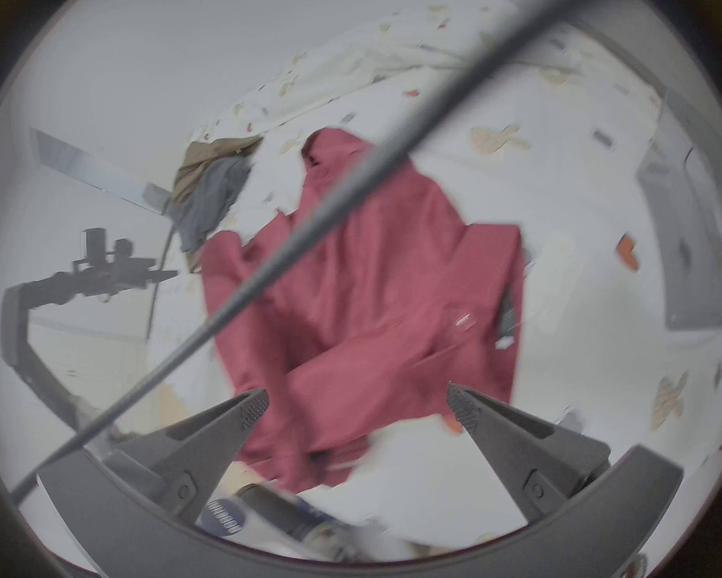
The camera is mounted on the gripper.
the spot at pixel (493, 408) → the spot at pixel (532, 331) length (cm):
15
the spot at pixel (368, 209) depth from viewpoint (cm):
21
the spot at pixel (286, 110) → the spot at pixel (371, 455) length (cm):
85
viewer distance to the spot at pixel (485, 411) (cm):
6
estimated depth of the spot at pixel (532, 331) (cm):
16
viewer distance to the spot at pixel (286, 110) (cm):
49
